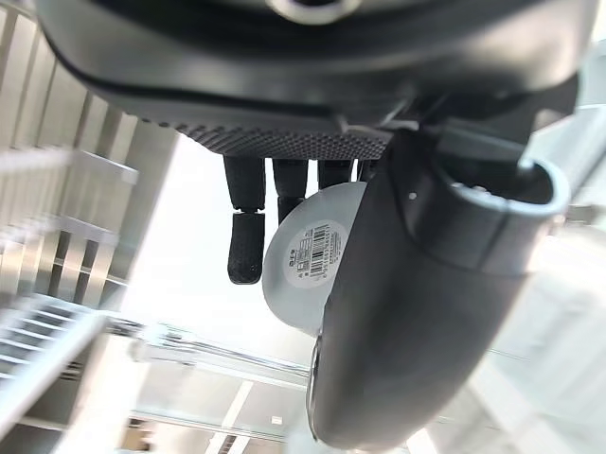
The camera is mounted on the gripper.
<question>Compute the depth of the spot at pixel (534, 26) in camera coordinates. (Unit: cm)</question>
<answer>3.5 cm.</answer>
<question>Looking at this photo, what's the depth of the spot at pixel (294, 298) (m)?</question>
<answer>0.112 m.</answer>
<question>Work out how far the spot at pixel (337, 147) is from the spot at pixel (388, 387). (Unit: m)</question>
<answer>0.064 m.</answer>
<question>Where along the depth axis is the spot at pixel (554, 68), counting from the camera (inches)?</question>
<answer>1.6 in.</answer>
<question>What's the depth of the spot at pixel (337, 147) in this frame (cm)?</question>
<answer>8.2 cm.</answer>
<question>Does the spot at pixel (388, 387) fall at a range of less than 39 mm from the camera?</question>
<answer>No.</answer>
